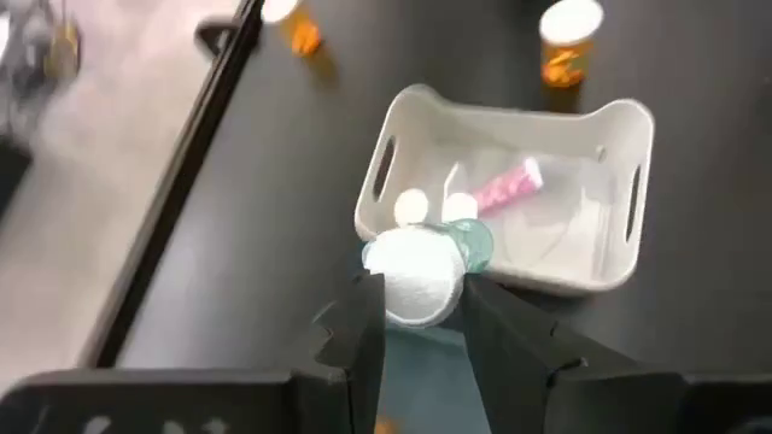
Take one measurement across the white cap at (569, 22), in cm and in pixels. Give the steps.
Actual size ≈ 4.6 cm
Endpoints: (541, 22), (601, 22)
Size in the image = 601 − 541 = 60 px
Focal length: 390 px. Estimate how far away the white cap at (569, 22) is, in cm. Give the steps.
Distance from the camera = focal length × actual size / size in the image = 390 × 4.6 / 60 = 29.9 cm
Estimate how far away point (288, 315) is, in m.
0.38
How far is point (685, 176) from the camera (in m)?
0.31
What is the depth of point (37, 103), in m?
2.29
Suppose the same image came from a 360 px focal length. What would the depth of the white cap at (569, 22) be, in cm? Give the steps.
Distance from the camera = focal length × actual size / size in the image = 360 × 4.6 / 60 = 27.6 cm
